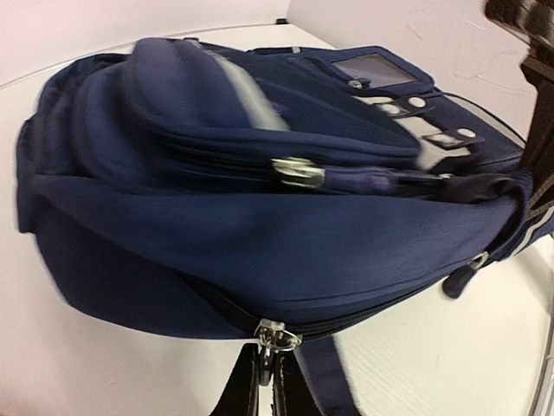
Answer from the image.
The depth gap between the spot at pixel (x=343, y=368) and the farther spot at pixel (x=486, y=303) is 2.3 inches.
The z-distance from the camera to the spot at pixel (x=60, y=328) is 5.8 inches.
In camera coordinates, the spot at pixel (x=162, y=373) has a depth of 6.0 inches.
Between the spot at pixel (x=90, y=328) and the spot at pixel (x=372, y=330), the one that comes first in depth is the spot at pixel (x=90, y=328).
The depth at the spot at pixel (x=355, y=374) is 7.0 inches.
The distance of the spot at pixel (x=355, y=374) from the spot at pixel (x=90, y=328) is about 7.2 inches.
